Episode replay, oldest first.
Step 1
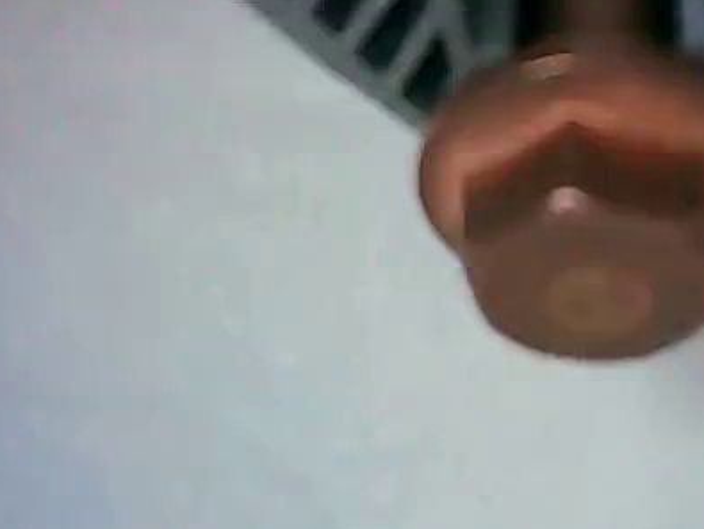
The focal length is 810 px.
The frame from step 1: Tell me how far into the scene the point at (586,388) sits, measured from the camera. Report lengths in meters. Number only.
0.153
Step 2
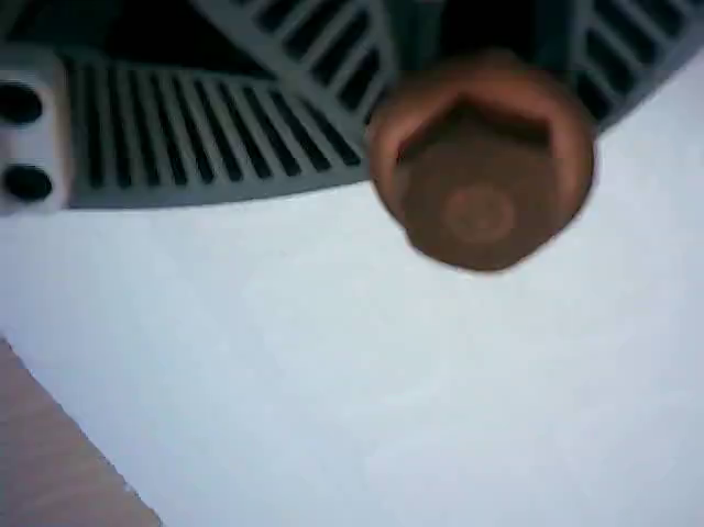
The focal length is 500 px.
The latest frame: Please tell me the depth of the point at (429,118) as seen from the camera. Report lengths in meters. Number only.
0.075
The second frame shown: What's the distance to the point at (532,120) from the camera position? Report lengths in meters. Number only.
0.073
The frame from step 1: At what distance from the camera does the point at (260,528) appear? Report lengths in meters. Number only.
0.164
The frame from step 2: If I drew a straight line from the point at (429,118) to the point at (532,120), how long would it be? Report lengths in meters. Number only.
0.015
